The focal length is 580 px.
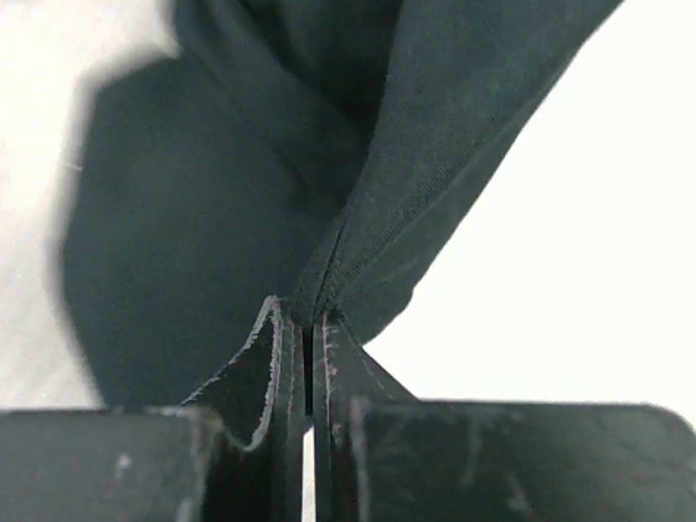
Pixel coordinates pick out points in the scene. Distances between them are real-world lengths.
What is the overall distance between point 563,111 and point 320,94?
9.8 centimetres

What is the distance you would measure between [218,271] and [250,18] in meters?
0.108

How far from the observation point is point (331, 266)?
0.149 m

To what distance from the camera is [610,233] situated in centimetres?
24.4

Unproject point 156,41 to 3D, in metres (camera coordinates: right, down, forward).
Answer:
(-0.080, -0.091, 0.233)

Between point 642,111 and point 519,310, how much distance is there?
0.310ft

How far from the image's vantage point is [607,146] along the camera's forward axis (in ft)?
0.773

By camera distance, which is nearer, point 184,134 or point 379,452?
point 379,452

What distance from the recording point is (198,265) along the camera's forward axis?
0.842 feet

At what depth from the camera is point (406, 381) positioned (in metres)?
0.265

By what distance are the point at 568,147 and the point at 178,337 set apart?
0.189 meters

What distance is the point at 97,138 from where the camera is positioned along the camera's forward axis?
24.4 cm

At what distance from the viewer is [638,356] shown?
25.7 cm

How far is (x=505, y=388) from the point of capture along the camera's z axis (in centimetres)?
26.4

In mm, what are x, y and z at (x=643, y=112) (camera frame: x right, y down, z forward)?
(117, -59, 232)

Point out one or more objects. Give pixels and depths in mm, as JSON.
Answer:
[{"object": "black cloth", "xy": [290, 108], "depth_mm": 237}]

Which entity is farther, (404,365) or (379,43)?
(404,365)
